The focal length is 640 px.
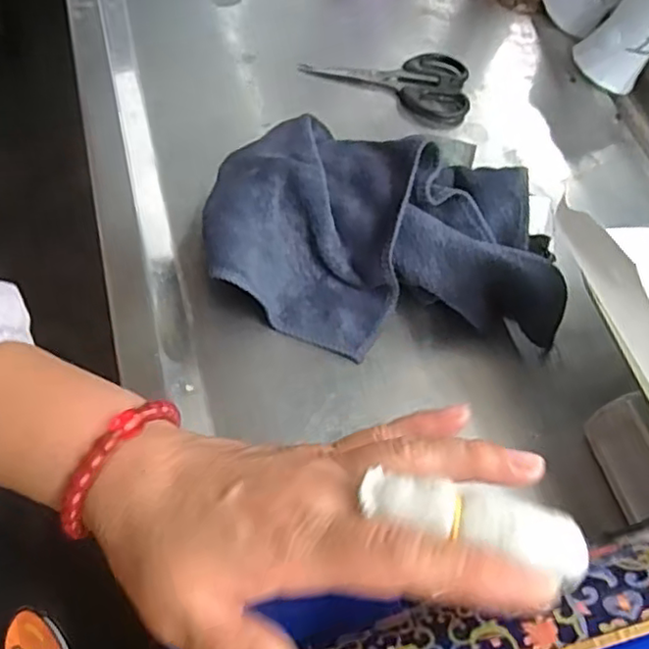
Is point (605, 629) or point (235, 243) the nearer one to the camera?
point (605, 629)

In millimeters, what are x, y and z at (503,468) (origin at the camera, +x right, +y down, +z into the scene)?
(63, 51, 229)

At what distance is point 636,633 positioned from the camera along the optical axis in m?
0.195

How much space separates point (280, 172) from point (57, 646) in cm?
28.3

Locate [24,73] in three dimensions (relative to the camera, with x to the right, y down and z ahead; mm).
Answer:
(-589, -492, 1266)

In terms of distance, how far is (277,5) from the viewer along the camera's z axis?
1.869 ft

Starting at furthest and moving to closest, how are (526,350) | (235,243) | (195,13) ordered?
(195,13), (526,350), (235,243)

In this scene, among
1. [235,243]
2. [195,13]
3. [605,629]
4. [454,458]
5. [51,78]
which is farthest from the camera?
[51,78]

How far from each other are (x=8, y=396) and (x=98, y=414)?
0.115 ft

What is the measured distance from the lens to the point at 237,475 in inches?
8.87

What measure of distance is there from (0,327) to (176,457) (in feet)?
0.337

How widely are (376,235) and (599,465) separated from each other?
19.0 cm

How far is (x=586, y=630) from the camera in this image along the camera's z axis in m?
0.199

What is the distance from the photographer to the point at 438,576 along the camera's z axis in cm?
18.8

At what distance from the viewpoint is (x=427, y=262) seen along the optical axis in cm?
38.0

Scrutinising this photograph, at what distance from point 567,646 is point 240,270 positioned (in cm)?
24.5

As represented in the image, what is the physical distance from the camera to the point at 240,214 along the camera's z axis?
376 mm

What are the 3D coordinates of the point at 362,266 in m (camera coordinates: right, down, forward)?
(0.023, -0.036, 0.399)

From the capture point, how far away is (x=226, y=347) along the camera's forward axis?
0.382 m

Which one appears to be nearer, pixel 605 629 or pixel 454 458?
pixel 605 629

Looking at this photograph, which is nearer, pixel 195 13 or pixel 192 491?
pixel 192 491

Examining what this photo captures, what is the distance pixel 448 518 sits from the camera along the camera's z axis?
0.670ft

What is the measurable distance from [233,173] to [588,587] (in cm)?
29.5
